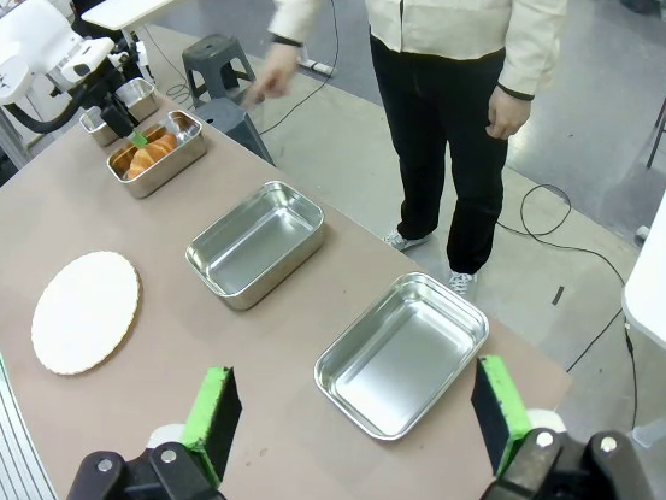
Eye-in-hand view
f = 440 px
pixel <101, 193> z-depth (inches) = 31.3
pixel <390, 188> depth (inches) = 75.1
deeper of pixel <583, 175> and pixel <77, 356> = pixel <583, 175>
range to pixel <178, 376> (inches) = 21.2
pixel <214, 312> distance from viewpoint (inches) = 23.2
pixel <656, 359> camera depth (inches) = 47.3
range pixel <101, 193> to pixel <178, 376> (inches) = 18.3
